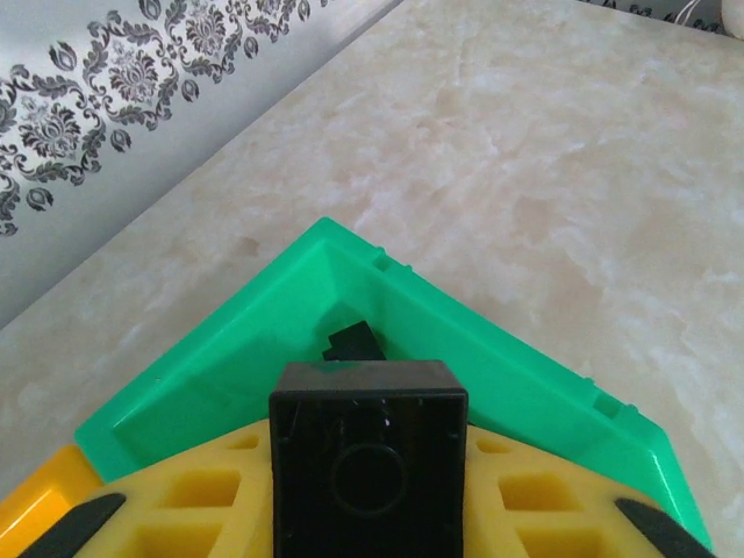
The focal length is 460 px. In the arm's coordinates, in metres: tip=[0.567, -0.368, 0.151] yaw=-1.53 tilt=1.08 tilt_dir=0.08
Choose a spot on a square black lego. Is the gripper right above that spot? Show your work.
Square black lego: at (369, 448)
Going straight down, the gripper lands at: (368, 449)
Gap right in the picture ≈ 0.002 m
Gap up in the picture ≈ -0.007 m
Picture right, in the arm's axes = (cos(yaw), sin(yaw)) = (cos(-1.53), sin(-1.53)) = (0.041, -0.999)
Picture up, in the arm's axes = (-sin(yaw), cos(yaw)) = (0.999, 0.041)
Move = gap right × picture right + gap up × picture up = 0.002 × (0.041, -0.999) + (-0.007) × (0.999, 0.041) = (-0.007, -0.002) m
Target = tip + move = (0.567, -0.368) + (-0.007, -0.002) = (0.560, -0.370) m
Distance to move = √((-0.007)² + (-0.002)²) = 0.007 m
Lined up (within 0.02 m)? 0.007 < 0.02, so yes
